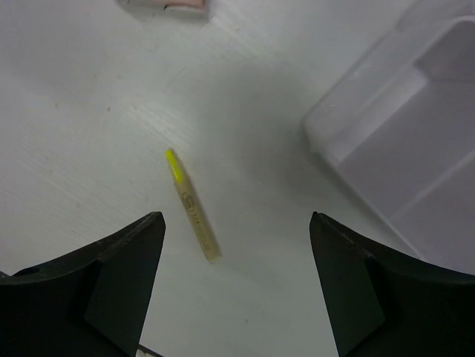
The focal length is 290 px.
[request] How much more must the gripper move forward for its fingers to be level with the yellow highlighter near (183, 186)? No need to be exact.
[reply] 7 centimeters
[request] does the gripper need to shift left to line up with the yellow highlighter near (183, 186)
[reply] Yep
